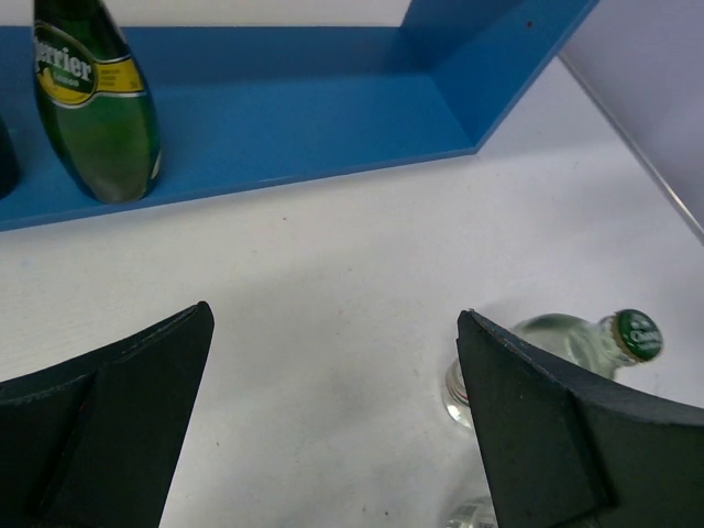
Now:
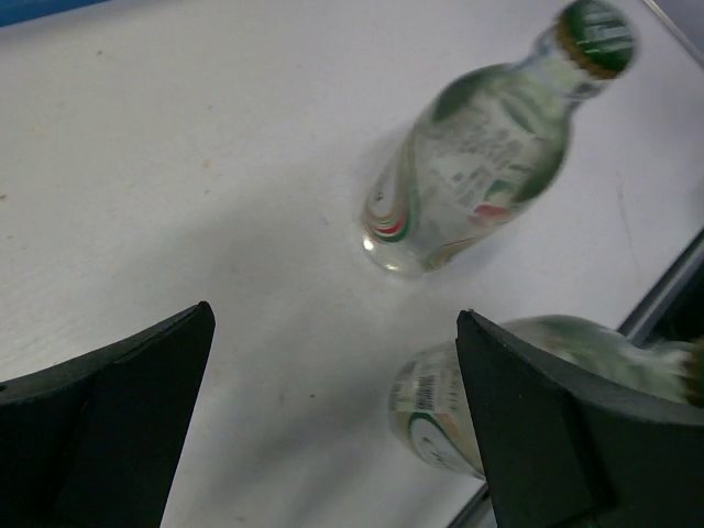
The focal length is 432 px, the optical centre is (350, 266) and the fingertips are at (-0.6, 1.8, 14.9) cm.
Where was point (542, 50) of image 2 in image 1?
[602, 328]
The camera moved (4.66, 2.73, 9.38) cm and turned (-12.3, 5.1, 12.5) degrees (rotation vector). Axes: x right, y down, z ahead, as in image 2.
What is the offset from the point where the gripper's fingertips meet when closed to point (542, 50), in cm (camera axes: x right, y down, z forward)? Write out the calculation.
Match in image 1: (602, 328)
Lens distortion: small
With the camera's turn undone = (602, 328) rotated by (12.3, -5.1, -12.5) degrees = (551, 185)
Shift in y = 185 - 50 = 135 px
Pixels from centre = 185 - 266 = -81 px
Depth = (focal length · move down - pixels from centre · move ahead) / shift = (432 · 2.73 - (-81) · 9.38) / 135 = (1179.36 - (-759.78)) / 135 = 1939.14 / 135 = 14.4 cm
Right of the camera = (x - centre x) · depth / focal length = (542 - 350) · 14.4 / 432 = 6.4 cm
Down from the camera = (y - centre y) · depth / focal length = (50 - 266) · 14.4 / 432 = -7.2 cm
From the fingertips = (right, down, depth) - fingertips = (6.4, -7.2, 14.4) - (-0.6, 1.8, 14.9) = (7.0, -9.0, -0.5) cm
Between the fingers? no
